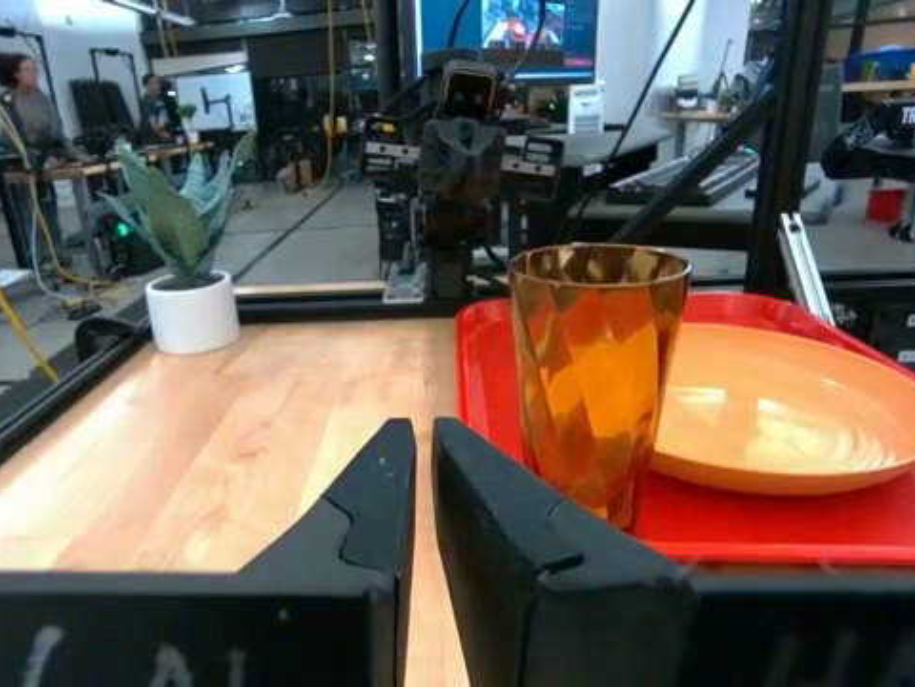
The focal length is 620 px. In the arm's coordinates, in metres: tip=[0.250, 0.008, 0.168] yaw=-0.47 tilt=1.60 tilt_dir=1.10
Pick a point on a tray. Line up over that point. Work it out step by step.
Tray: pixel (898, 523)
Going straight down, the gripper lands: below the picture
Gap right in the picture ≈ 0.280 m
Gap up in the picture ≈ 0.204 m
Picture right, in the arm's axes = (cos(yaw), sin(yaw)) = (cos(-0.47), sin(-0.47)) = (0.892, -0.453)
Picture up, in the arm's axes = (-sin(yaw), cos(yaw)) = (0.453, 0.892)
Move = gap right · picture right + gap up · picture up = 0.280 · (0.892, -0.453) + 0.204 · (0.453, 0.892) = (0.342, 0.055) m
Target = tip + move = (0.250, 0.008) + (0.342, 0.055) = (0.592, 0.063) m
Distance to move = √(0.342² + 0.055²) = 0.346 m
Lined up before the move (within 0.02 m)? 0.346 ≥ 0.02, so no
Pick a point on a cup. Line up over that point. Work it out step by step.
Cup: pixel (597, 292)
Going straight down, the gripper lands: below the picture
Gap right in the picture ≈ 0.095 m
Gap up in the picture ≈ 0.184 m
Picture right, in the arm's axes = (cos(yaw), sin(yaw)) = (cos(-0.47), sin(-0.47)) = (0.892, -0.453)
Picture up, in the arm's axes = (-sin(yaw), cos(yaw)) = (0.453, 0.892)
Move = gap right · picture right + gap up · picture up = 0.095 · (0.892, -0.453) + 0.184 · (0.453, 0.892) = (0.168, 0.121) m
Target = tip + move = (0.250, 0.008) + (0.168, 0.121) = (0.418, 0.129) m
Distance to move = √(0.168² + 0.121²) = 0.207 m
Lined up before the move (within 0.02 m)? 0.207 ≥ 0.02, so no
